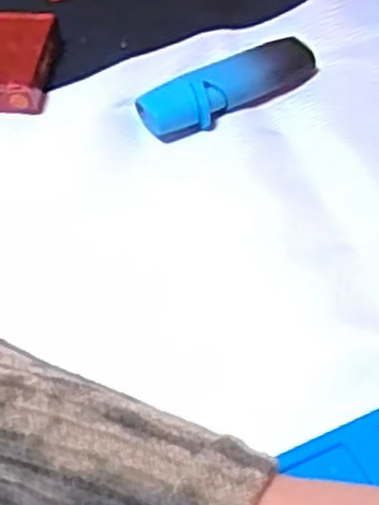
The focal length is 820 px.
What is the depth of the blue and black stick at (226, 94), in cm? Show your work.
Edges: (144, 127), (309, 48)
Real span ≈ 8.0 cm
Apparent span = √((309 − 144)² + (127 − 48)²) = 183 px
Distance from the camera = focal length × real span ÷ apparent span = 820 × 8.0 ÷ 183 = 35.8 cm
